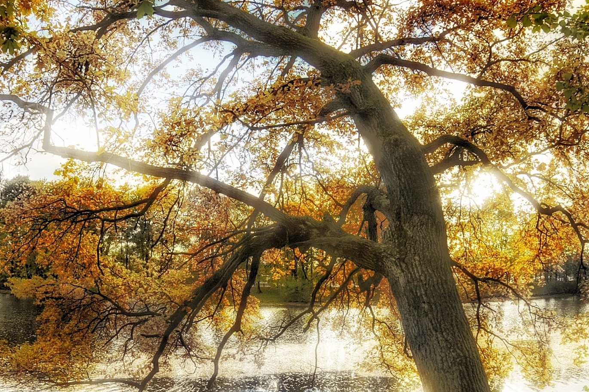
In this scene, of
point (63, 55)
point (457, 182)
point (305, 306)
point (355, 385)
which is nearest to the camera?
point (63, 55)

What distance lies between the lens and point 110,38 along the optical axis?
8.25 meters

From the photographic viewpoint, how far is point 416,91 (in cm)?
1061

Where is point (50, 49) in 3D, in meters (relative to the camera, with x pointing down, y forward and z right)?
(-1.66, 5.22, -2.78)

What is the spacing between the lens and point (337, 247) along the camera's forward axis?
5991 mm

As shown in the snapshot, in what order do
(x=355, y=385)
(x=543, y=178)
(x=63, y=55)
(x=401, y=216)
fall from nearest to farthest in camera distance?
(x=63, y=55) < (x=401, y=216) < (x=543, y=178) < (x=355, y=385)

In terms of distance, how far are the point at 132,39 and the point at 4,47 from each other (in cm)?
573

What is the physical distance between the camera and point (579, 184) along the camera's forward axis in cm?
980

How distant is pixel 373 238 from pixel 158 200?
384cm

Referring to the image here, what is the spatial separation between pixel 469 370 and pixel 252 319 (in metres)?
13.8

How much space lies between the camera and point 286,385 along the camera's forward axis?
18.8 meters

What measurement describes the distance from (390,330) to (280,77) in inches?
270

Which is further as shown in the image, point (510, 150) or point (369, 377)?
point (369, 377)

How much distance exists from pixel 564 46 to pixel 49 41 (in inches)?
338

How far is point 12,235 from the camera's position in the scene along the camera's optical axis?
891 cm

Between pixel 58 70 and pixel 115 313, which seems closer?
pixel 58 70

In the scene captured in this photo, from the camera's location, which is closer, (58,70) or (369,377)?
(58,70)

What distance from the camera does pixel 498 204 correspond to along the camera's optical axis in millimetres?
11677

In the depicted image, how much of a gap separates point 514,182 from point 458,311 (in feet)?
18.3

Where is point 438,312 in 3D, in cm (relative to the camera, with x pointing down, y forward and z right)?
(138, 556, 168)

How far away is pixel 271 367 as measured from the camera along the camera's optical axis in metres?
21.0

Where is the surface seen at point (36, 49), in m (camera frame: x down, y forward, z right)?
(-1.76, 5.51, -3.11)

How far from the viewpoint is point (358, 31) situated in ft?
31.3
